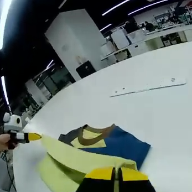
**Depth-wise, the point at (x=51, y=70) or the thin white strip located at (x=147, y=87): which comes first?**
The thin white strip located at (x=147, y=87), I think.

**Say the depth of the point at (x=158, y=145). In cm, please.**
It's about 17.3 cm away.

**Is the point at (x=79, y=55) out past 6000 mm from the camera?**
no

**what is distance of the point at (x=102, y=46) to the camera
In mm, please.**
2540 mm.

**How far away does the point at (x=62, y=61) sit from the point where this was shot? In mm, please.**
Roughly 3277 mm.

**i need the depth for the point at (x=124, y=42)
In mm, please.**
2152 mm from the camera.

